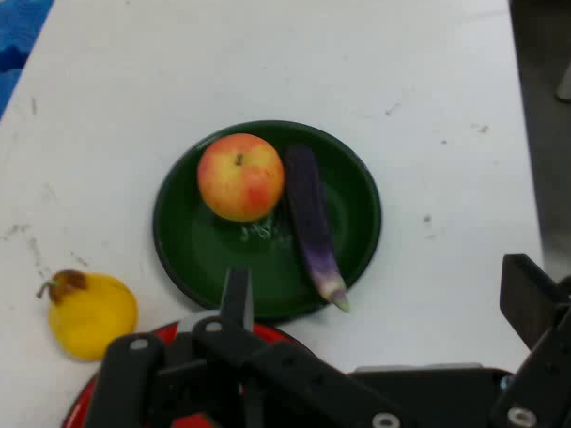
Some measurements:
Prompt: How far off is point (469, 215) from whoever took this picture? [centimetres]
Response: 58.2 cm

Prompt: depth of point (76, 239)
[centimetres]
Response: 58.0 cm

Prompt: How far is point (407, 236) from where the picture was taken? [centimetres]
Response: 57.2 cm

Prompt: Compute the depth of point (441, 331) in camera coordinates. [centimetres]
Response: 52.5 cm

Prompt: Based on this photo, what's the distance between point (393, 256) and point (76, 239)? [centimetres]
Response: 31.9 cm

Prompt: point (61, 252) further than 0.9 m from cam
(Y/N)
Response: N

